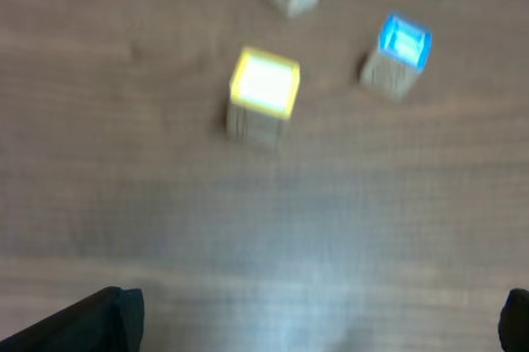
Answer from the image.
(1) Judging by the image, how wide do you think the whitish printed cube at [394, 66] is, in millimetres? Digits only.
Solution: 30
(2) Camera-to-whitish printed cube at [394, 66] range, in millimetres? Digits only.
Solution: 216
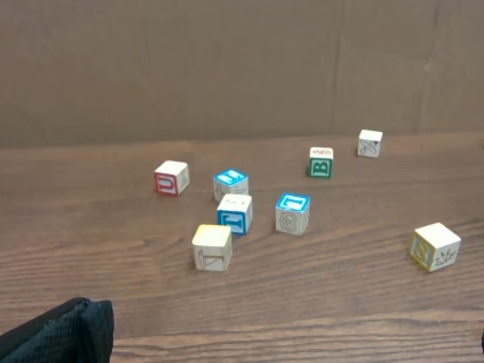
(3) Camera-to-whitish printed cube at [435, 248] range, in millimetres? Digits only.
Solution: 338
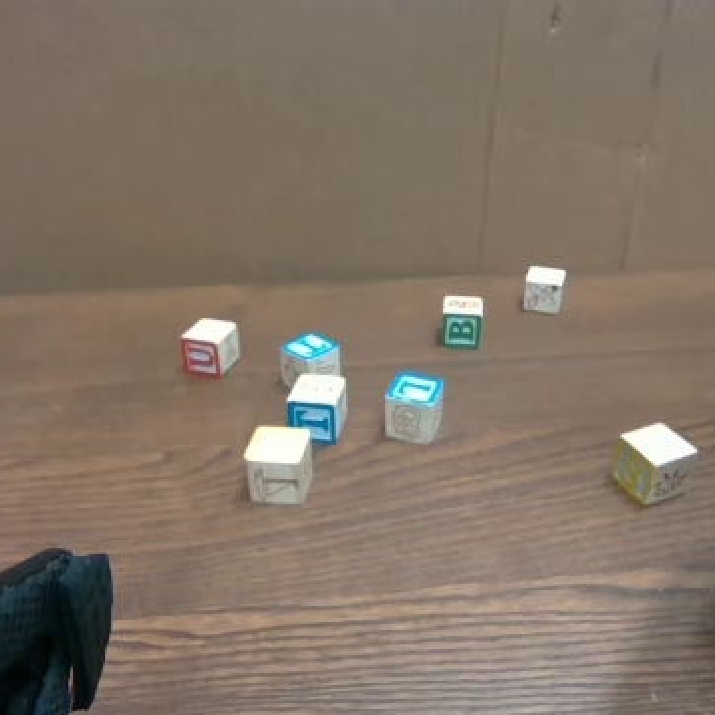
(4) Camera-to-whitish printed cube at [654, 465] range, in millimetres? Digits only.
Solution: 338
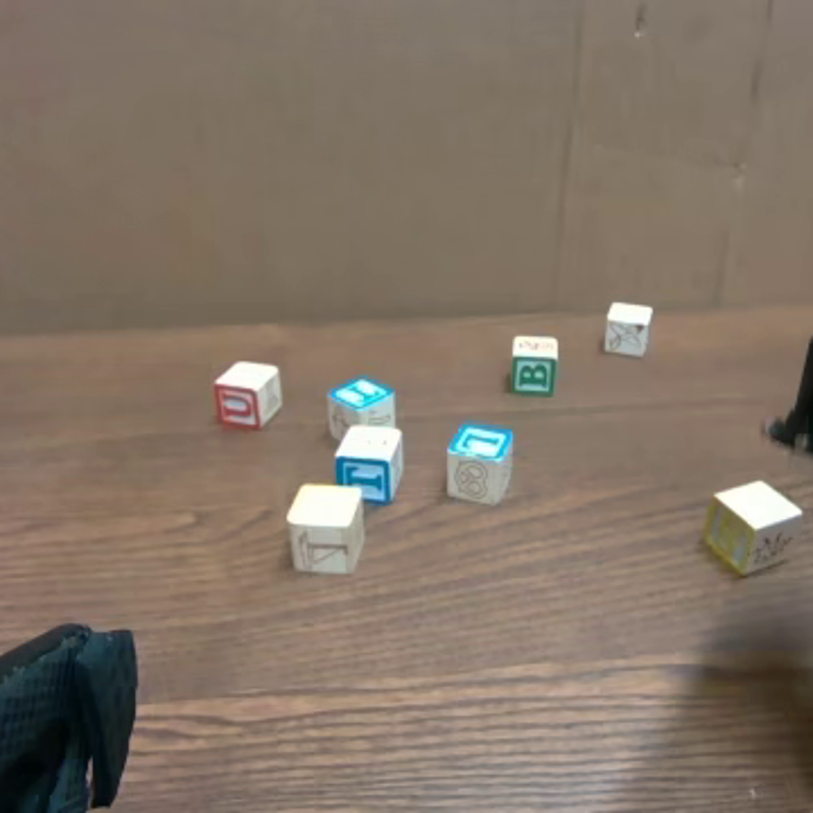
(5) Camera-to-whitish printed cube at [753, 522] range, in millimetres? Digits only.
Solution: 341
